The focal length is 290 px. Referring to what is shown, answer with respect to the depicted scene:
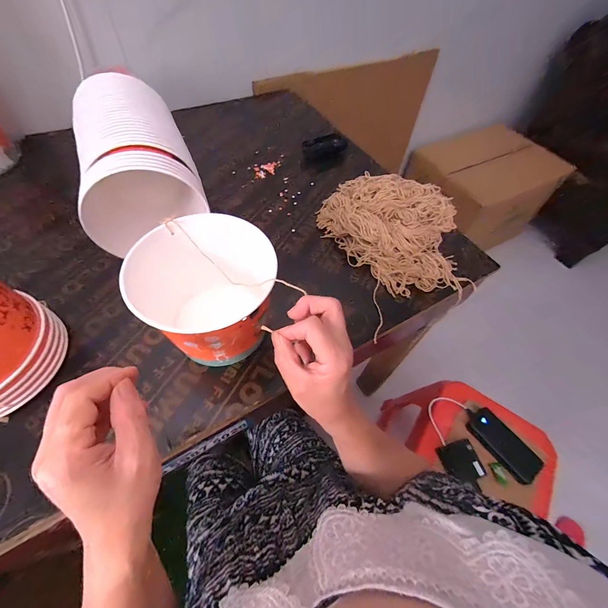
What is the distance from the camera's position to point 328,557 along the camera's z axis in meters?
0.246

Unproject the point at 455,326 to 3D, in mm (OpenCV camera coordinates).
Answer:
(578, 85, 1100)

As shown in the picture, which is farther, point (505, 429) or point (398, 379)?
point (398, 379)

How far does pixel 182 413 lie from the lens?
1.185 feet

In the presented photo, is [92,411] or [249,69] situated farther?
[249,69]

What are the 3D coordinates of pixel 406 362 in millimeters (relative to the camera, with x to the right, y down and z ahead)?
(513, 293, 1430)

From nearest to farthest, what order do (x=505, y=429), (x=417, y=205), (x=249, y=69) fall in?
1. (x=417, y=205)
2. (x=505, y=429)
3. (x=249, y=69)

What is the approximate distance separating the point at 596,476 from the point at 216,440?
108.8cm

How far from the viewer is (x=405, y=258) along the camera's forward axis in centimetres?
49.4

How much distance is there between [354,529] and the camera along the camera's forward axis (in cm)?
26.7

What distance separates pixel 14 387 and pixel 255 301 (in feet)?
0.983

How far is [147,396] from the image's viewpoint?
363 mm

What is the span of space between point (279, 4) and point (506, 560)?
1093 mm

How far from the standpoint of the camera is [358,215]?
0.507 m

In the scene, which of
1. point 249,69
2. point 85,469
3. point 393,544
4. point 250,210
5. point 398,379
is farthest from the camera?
point 398,379

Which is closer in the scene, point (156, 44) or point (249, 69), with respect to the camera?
point (156, 44)

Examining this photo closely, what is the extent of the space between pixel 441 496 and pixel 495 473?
1.648 ft

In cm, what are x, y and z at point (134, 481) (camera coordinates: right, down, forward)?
(-11.4, 11.9, 19.4)

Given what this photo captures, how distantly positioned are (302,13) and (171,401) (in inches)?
37.26

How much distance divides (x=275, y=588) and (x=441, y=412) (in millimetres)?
605

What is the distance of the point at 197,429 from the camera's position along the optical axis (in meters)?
0.354

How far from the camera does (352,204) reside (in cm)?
53.3

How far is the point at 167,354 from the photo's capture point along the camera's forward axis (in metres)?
0.397
